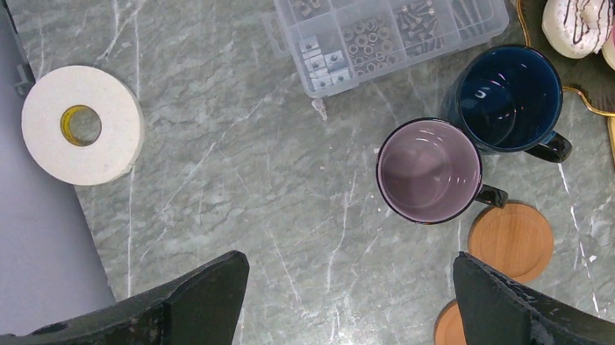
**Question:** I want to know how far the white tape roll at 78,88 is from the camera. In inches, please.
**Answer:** I'd estimate 15 inches.

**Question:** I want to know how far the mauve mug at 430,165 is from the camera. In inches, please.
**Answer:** I'd estimate 16 inches.

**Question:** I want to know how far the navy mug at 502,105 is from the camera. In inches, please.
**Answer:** I'd estimate 15 inches.

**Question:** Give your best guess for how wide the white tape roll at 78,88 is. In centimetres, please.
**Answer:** Looks like 12 centimetres.

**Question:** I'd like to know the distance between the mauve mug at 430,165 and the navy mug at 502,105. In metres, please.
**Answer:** roughly 0.10 metres

